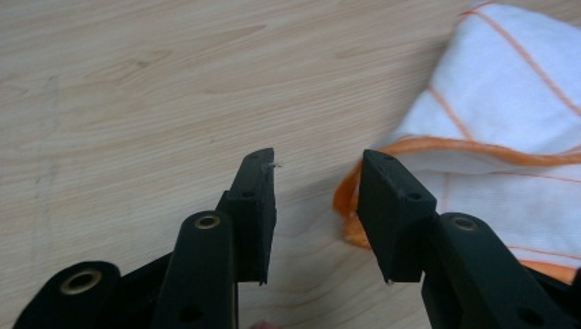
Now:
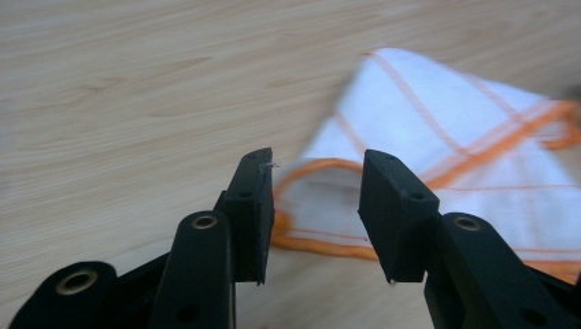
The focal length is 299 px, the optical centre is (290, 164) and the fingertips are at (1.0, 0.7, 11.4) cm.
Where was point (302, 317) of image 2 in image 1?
out of view
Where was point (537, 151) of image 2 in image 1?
out of view
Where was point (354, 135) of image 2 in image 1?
[452, 113]
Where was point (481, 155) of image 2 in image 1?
out of view
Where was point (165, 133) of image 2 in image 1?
[221, 112]
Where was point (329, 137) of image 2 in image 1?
[422, 115]
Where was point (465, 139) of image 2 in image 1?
out of view
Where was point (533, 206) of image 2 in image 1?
out of view
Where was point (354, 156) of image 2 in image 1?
[455, 140]
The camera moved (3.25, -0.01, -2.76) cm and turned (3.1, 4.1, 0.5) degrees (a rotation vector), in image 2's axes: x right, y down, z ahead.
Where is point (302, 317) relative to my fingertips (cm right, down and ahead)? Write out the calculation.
Same point in image 1: out of view, so can't triangulate
Estimated depth ≈ 14.5 cm
Right of the camera = (x - centre x) · depth / focal length = (302 - 290) · 14.5 / 299 = 0.6 cm
Down from the camera = (y - centre y) · depth / focal length = (317 - 164) · 14.5 / 299 = 7.4 cm
Offset = (right, down, depth) - fingertips = (0.6, 7.4, 14.5) - (1.0, 0.7, 11.4) = (-0.4, 6.7, 3.1) cm
Is that point where the fingertips would close? no
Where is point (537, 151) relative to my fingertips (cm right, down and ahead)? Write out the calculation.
Same point in image 1: out of view, so can't triangulate
Estimated depth ≈ 17.4 cm
Right of the camera ≈ 14.6 cm
Down from the camera ≈ -0.8 cm
Offset = (right, down, depth) - fingertips = (14.6, -0.8, 17.4) - (1.0, 0.7, 11.4) = (13.6, -1.5, 6.0) cm
Is that point where the fingertips would close? no
